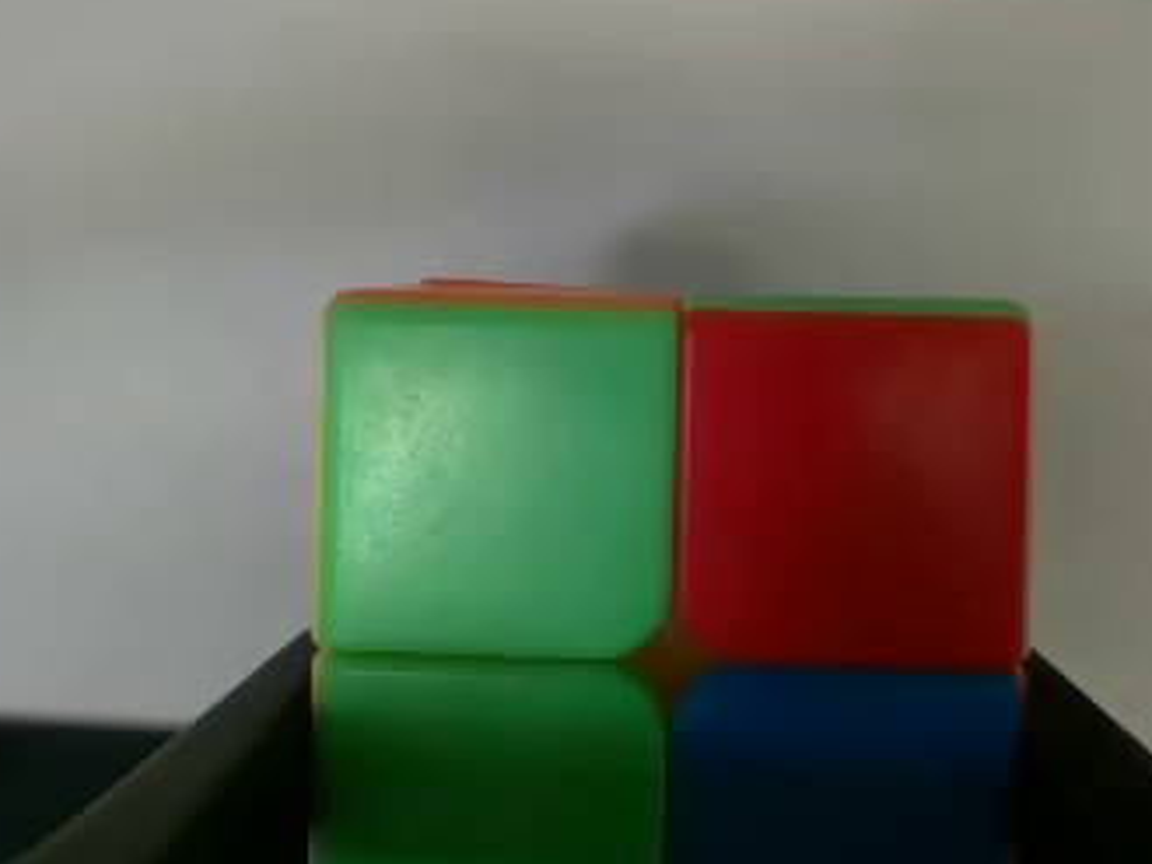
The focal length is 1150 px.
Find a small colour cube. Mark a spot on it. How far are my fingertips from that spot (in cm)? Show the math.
Where the fingertips would meet: pixel (677, 648), depth ~ 9.8 cm
Small colour cube: pixel (488, 757), depth ~ 8.4 cm
Forward = object depth - fingertip depth = 8.4 - 9.8 = -1.4 cm
Right of the fingertips ~ -1.4 cm
Down from the fingertips ~ 0.4 cm
Straight-line distance = sqrt(forward**2 + right**2 + down**2) = sqrt((-1.4)**2 + (-1.4)**2 + 0.4**2) = 2.0 cm
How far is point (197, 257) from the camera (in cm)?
20.1
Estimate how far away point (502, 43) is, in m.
0.225
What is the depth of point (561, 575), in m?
0.085
